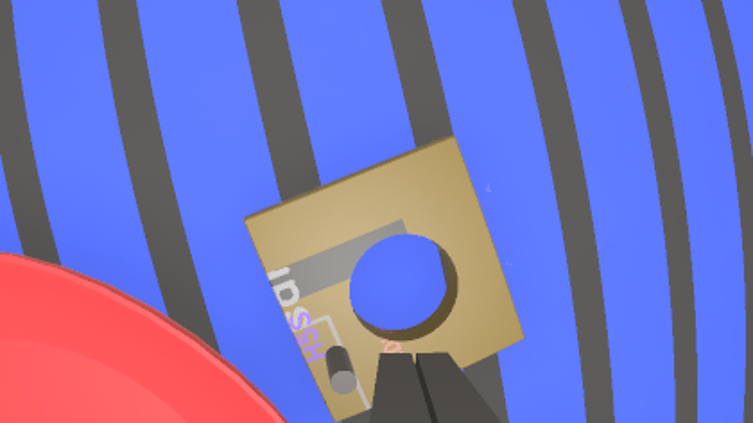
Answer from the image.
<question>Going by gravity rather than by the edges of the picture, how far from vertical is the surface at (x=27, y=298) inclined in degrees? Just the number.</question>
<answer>64</answer>
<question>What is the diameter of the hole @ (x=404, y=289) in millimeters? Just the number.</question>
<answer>36</answer>
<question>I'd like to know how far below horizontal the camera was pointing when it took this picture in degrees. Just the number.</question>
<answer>79</answer>
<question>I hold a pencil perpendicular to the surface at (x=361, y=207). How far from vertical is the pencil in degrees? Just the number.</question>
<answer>0</answer>
